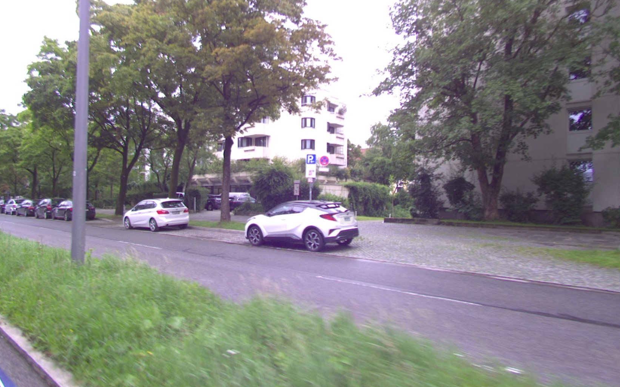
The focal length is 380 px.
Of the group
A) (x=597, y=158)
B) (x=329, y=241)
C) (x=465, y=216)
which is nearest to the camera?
(x=329, y=241)

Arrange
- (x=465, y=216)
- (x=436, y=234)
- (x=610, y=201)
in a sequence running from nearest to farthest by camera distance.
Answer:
(x=436, y=234)
(x=610, y=201)
(x=465, y=216)

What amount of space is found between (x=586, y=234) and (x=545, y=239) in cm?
262

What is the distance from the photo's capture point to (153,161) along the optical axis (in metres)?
37.2

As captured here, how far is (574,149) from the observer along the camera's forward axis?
20091 mm

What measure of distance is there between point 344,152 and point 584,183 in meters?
41.9

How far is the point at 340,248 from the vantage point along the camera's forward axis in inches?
478

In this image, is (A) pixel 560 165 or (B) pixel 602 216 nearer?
(B) pixel 602 216

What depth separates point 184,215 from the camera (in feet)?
60.5

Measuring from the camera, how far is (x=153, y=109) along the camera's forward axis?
105 ft

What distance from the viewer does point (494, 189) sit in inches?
752

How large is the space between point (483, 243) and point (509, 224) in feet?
19.3

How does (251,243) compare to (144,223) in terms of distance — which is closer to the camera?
(251,243)

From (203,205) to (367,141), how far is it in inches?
1718

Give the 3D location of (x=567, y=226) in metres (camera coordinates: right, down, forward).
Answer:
(11.09, 1.37, 16.78)

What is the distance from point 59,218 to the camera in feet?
86.9

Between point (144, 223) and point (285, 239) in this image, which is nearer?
point (285, 239)

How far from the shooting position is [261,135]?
45557mm

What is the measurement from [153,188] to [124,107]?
1065 cm

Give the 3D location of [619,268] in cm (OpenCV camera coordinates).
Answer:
(684, 162, 869)

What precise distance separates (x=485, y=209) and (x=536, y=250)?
29.4 ft

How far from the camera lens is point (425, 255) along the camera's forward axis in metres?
10.7

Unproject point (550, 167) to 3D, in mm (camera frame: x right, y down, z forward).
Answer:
(12740, -1348, 20606)
